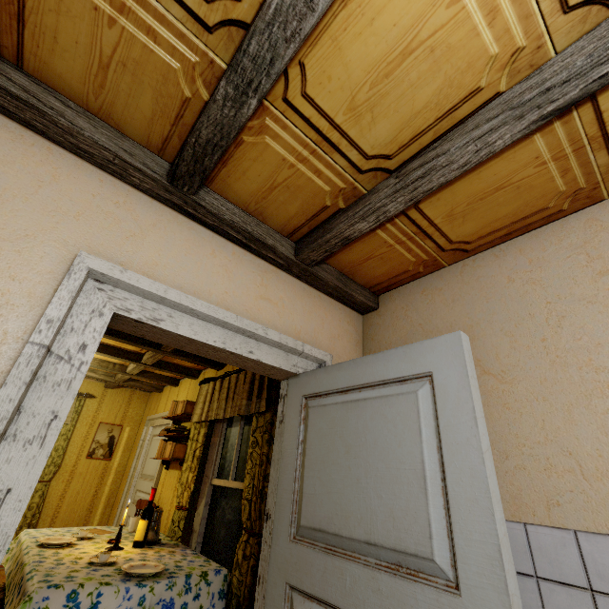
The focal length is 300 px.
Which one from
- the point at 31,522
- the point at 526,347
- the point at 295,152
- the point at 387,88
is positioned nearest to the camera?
the point at 387,88

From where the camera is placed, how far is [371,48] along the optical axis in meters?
1.10

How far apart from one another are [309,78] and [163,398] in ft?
19.8

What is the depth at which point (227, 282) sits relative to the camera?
1.80 metres

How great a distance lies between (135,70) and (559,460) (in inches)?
95.4

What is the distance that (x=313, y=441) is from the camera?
161 cm

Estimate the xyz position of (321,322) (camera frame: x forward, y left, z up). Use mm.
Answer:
(2227, -122, -129)

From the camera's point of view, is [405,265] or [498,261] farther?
[405,265]

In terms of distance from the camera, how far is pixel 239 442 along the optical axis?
3.37 metres

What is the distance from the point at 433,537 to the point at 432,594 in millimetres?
151

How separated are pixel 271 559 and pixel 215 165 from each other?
76.9 inches

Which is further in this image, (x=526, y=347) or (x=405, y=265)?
(x=405, y=265)

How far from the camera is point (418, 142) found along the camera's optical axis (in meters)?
1.39

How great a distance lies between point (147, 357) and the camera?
4.22m

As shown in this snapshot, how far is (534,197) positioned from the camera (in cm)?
159

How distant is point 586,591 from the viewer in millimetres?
1136

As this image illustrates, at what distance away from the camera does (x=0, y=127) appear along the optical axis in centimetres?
129

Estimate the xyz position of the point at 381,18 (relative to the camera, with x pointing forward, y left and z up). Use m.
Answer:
(1.03, -0.26, 0.97)

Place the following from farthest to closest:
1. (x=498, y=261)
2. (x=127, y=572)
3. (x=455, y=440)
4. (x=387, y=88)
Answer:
(x=127, y=572)
(x=498, y=261)
(x=387, y=88)
(x=455, y=440)

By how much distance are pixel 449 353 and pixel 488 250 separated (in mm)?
1085

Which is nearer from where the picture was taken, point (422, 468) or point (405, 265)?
point (422, 468)

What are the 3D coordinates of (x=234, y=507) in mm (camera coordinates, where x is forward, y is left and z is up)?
(3014, 692, -2011)

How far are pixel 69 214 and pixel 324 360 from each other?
61.8 inches
